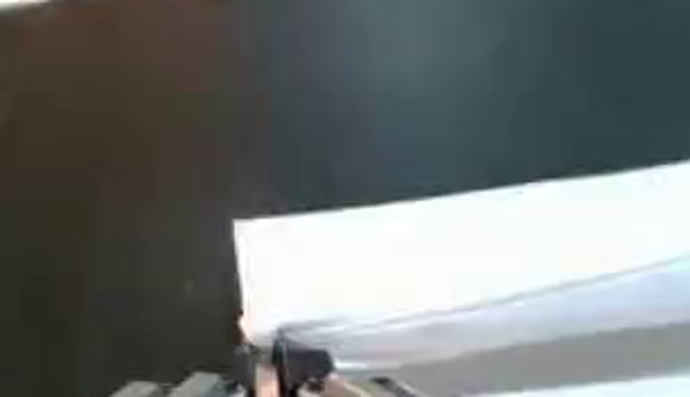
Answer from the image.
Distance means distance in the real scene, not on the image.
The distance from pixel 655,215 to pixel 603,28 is 23.2 centimetres.
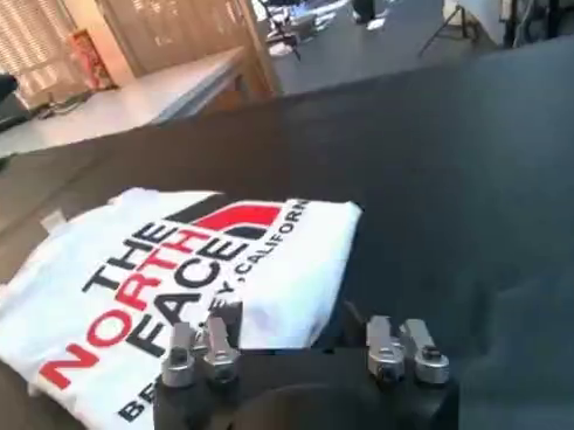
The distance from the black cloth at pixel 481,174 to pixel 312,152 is 18.3 centimetres.
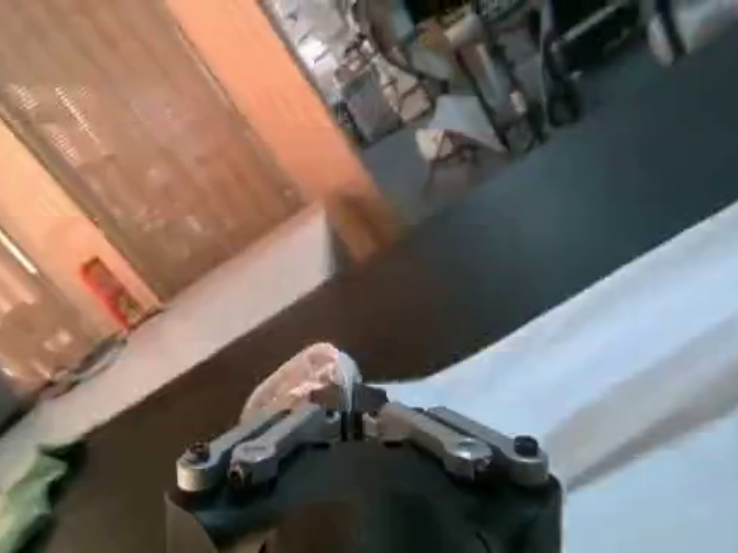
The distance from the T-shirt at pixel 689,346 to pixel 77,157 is 140.0 centimetres.
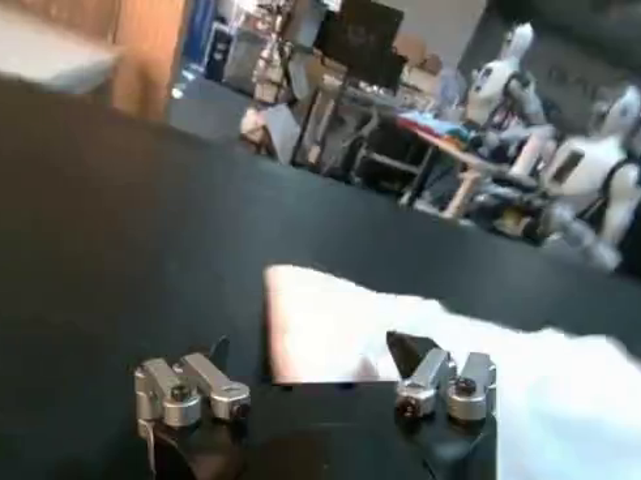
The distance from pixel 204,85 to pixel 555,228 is 508.7 centimetres.
